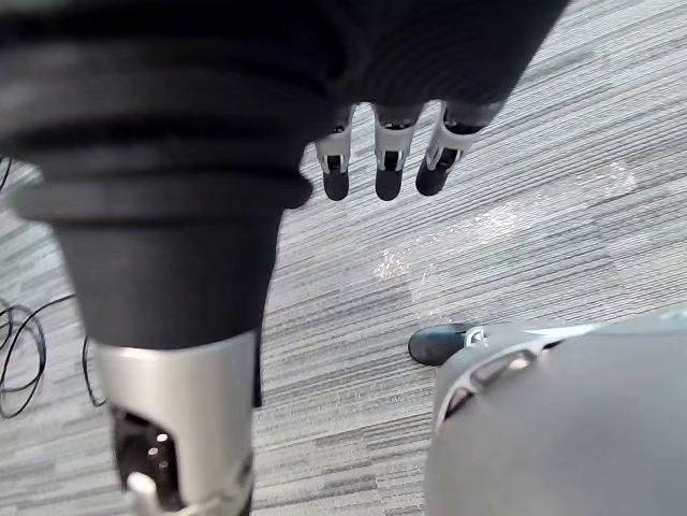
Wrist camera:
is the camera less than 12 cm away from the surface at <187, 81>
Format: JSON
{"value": true}

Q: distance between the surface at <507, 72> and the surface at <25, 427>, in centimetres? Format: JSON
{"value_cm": 123.4}

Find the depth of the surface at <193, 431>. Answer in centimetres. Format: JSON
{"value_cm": 7.8}

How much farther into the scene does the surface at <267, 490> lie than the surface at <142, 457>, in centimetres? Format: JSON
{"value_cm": 52.3}

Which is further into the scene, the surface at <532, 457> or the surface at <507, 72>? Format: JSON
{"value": "surface at <532, 457>"}

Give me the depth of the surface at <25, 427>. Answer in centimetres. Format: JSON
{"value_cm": 83.6}

